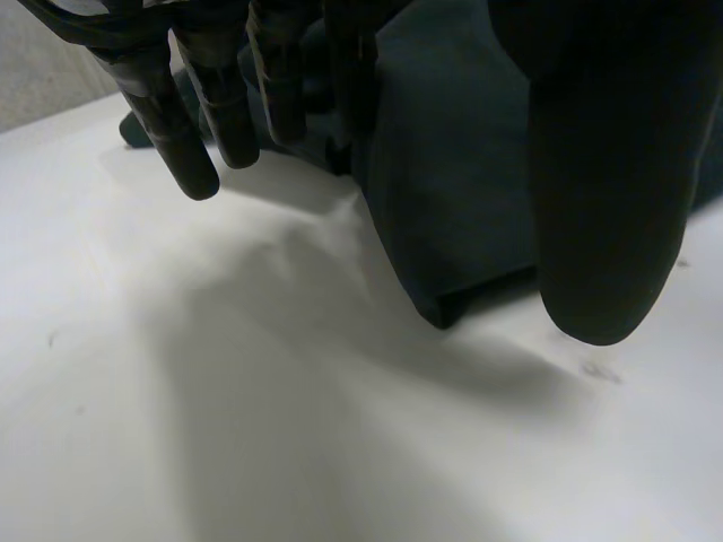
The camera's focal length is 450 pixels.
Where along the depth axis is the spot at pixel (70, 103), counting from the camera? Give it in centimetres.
Approximately 57.0 cm.
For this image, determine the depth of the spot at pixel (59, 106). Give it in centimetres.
Approximately 56.3 cm.
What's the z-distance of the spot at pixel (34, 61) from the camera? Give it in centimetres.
Approximately 53.3 cm.
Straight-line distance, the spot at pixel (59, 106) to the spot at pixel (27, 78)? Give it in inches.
Approximately 1.6 in.
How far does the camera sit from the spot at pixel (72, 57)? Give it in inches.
Approximately 21.8 in.
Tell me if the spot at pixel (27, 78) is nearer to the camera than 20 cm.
No.
